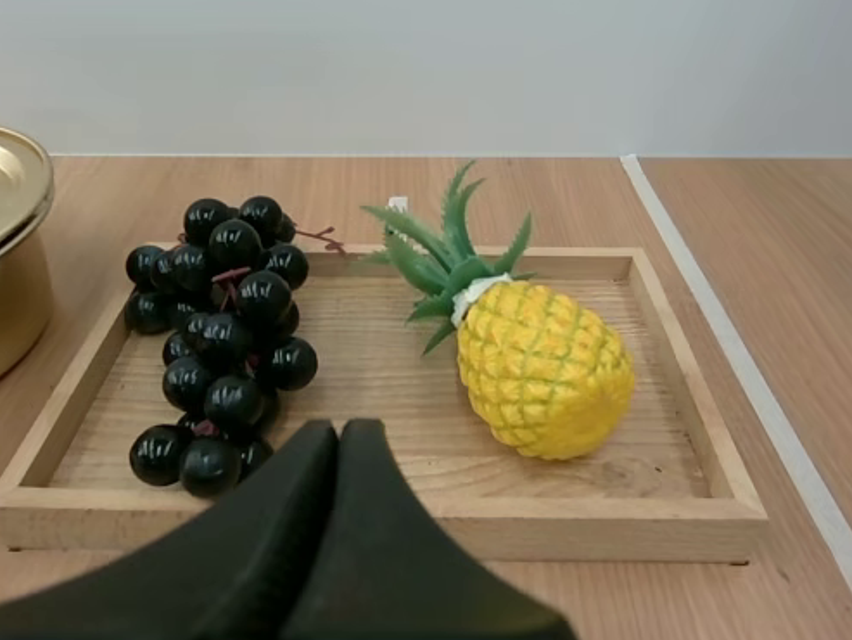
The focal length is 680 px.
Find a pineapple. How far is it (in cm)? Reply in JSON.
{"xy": [545, 372], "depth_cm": 22.5}
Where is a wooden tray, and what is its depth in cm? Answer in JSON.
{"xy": [664, 493], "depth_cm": 24.6}
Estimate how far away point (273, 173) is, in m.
0.47
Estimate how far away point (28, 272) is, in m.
0.30
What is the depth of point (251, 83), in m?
0.46
